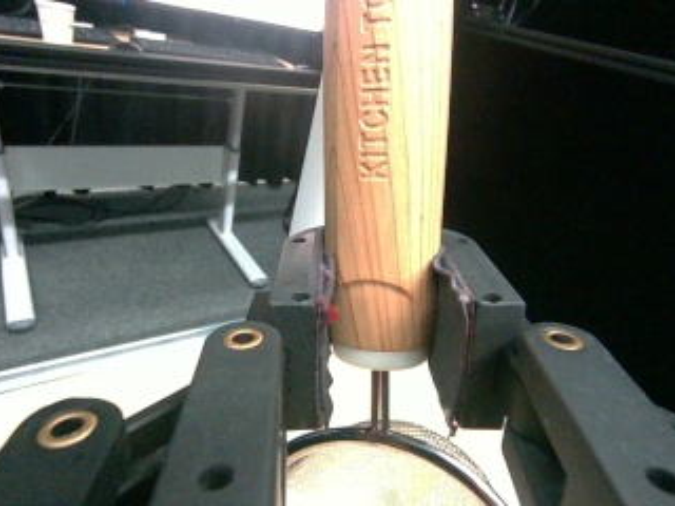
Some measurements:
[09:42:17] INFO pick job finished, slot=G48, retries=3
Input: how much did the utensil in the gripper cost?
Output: i can't tell the price from a photo.
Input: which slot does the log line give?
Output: slot G48
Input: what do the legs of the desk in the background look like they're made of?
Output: light grey metal
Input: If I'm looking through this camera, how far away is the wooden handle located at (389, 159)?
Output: 8.8 cm
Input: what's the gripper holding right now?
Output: it's holding a kitchen utensil with a round mesh part by its handle.
